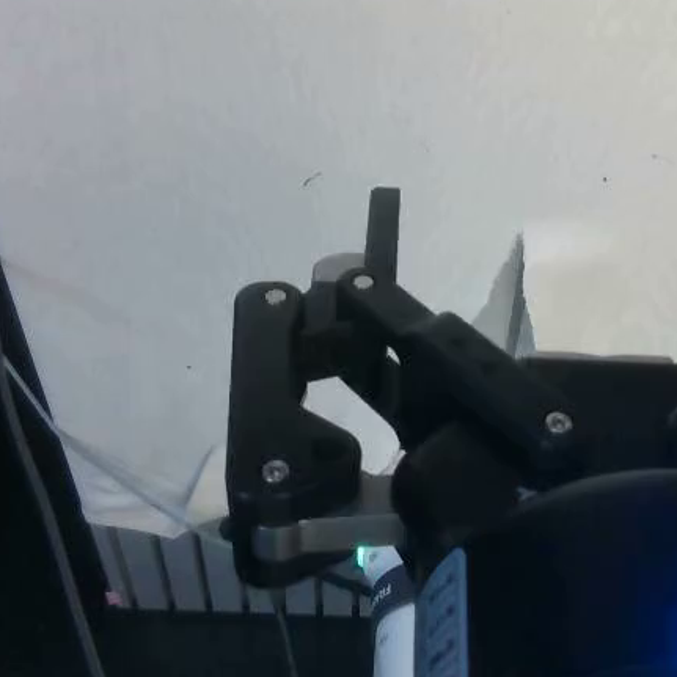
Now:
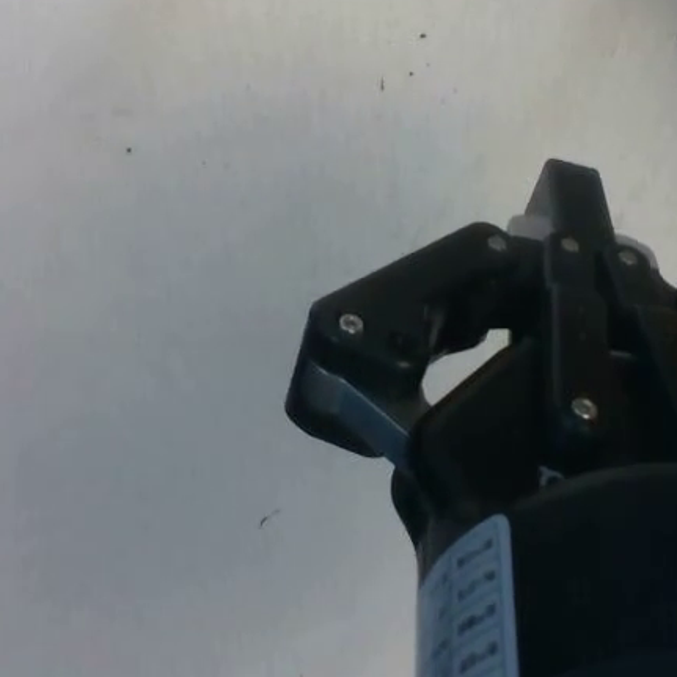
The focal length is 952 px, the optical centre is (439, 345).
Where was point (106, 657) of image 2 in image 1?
[179, 291]
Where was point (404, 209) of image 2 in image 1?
out of view
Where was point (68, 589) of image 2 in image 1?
[149, 232]
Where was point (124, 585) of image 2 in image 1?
[196, 230]
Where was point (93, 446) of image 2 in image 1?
[172, 107]
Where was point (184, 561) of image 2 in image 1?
[246, 212]
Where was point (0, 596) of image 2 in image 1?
[92, 235]
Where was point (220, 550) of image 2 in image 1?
[276, 204]
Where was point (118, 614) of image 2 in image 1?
[190, 256]
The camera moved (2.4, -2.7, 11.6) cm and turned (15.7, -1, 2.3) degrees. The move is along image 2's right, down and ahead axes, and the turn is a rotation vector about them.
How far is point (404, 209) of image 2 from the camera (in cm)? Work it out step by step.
Same point in image 1: out of view, so can't triangulate
Depth ≈ 44.2 cm
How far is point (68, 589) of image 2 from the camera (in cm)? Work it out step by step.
Same point in image 1: (149, 232)
Lens distortion: small
With the camera's turn undone = (149, 232) rotated by (-15.7, 1, -2.3) degrees = (166, 506)
Shift in x = 166 − 68 = 98 px
Pixels from centre = 166 − 439 = -273 px
Depth = (focal length × move right − pixels from centre × move ahead) ÷ shift = (952 × 2.4 − (-273) × 11.6) ÷ 98 = (2284.8 − (-3166.8)) ÷ 98 = 5451.6 ÷ 98 = 55.6 cm
